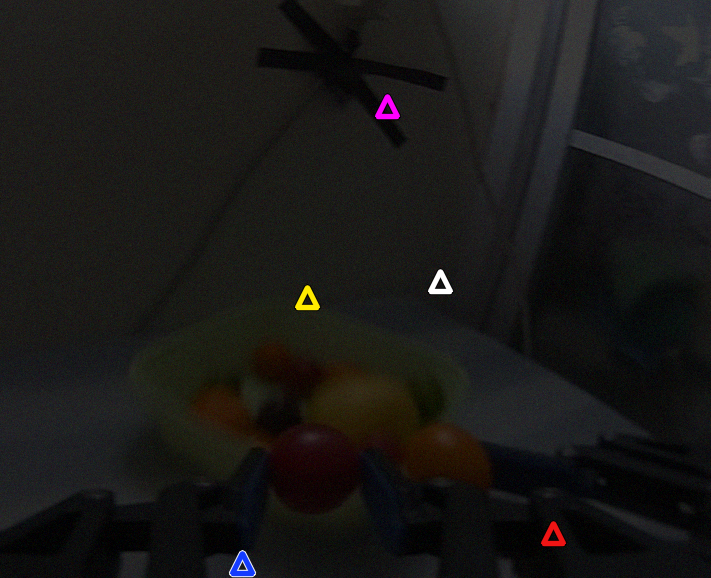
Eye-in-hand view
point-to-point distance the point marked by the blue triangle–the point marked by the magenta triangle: 43.5 centimetres
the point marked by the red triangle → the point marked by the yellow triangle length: 45.5 centimetres
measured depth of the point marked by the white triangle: 65.2 centimetres
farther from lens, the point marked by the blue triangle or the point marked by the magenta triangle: the point marked by the magenta triangle
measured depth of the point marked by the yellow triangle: 52.1 centimetres
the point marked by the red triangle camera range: 7.5 centimetres
